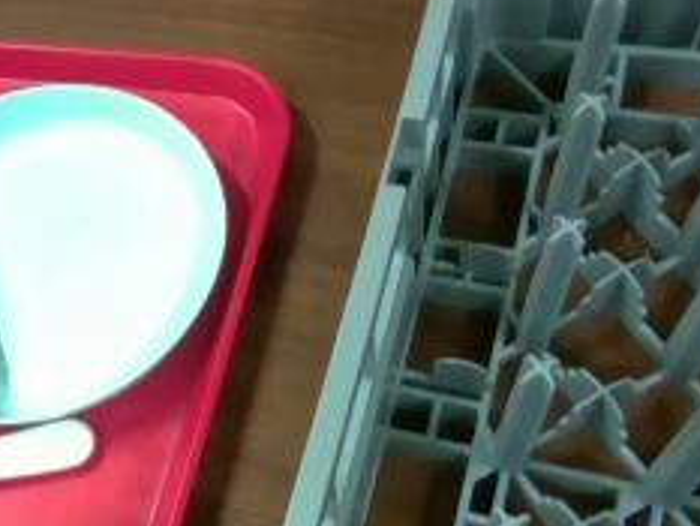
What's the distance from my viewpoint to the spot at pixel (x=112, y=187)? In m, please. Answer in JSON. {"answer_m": 0.468}
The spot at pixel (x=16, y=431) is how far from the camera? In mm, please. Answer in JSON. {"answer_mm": 402}
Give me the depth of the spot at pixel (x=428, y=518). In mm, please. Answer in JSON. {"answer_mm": 385}
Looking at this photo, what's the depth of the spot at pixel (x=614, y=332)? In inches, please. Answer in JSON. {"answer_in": 16.6}
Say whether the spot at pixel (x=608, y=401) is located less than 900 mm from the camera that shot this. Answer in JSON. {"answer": true}
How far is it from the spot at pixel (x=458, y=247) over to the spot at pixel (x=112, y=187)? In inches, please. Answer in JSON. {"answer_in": 6.5}
